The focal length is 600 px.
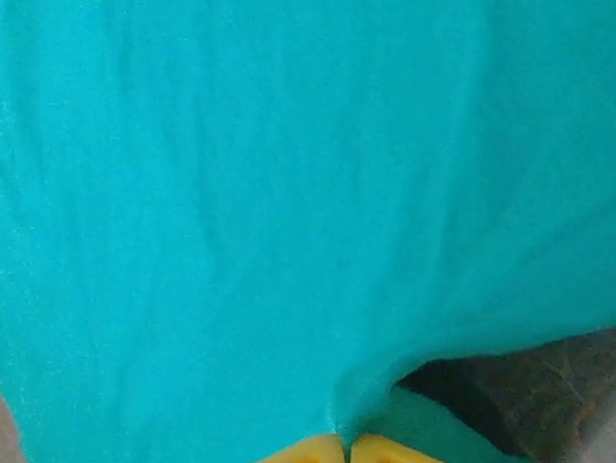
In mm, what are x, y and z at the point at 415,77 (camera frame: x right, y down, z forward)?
(39, -55, 214)

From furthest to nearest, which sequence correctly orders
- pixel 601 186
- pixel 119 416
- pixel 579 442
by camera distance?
pixel 119 416, pixel 579 442, pixel 601 186

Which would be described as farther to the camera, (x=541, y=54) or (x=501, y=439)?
(x=501, y=439)

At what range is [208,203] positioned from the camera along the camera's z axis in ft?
0.997

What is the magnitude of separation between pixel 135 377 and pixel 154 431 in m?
0.035

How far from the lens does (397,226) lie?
0.230 meters

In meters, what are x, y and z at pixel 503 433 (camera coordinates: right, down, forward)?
(0.072, 0.074, 0.216)

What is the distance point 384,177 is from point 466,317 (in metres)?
0.061

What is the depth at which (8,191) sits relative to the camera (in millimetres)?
457

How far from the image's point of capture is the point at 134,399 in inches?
15.12

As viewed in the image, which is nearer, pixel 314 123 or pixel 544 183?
pixel 544 183

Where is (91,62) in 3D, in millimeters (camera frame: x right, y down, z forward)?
(-124, -97, 353)

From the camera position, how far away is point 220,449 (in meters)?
0.332

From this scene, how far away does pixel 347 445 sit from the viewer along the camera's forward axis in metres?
0.085

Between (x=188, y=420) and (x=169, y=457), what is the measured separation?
39 millimetres

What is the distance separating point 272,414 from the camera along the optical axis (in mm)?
298

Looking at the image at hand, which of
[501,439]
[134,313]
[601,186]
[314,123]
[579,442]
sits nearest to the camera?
[601,186]

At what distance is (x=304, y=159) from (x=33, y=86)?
23.7 centimetres

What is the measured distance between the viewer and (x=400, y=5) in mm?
214

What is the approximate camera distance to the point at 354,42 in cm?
22.9

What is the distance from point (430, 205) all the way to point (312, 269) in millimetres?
67

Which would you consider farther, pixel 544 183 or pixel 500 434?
pixel 500 434

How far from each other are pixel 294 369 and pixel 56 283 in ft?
0.747
